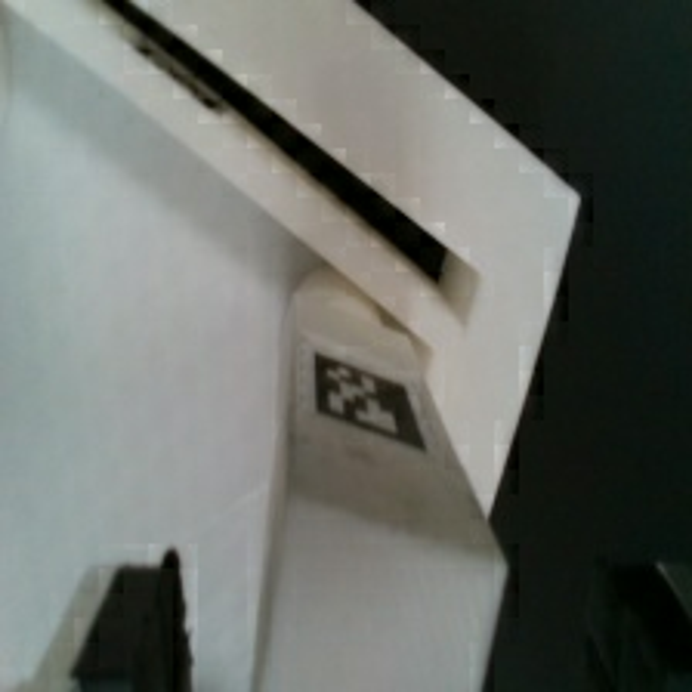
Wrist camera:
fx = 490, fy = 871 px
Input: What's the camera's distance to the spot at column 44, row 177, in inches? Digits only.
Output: 5.5
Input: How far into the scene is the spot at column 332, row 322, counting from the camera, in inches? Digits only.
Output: 4.7
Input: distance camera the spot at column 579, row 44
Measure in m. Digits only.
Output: 0.148
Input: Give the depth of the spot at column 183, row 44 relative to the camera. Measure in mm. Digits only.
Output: 128
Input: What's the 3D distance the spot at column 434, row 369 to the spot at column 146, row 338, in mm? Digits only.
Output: 86
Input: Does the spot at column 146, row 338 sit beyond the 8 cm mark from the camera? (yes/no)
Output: Yes
